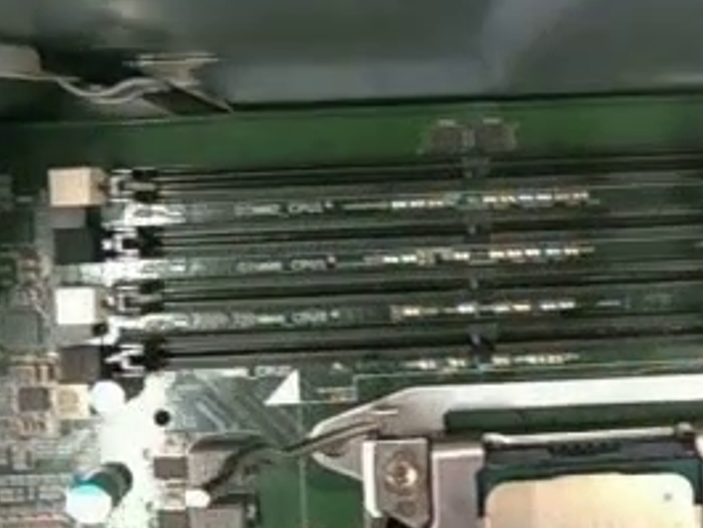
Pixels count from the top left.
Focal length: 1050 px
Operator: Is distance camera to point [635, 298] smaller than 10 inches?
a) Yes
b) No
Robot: a
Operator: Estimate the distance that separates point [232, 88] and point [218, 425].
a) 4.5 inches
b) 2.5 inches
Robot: b
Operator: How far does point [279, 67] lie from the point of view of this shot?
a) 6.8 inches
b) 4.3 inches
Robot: a
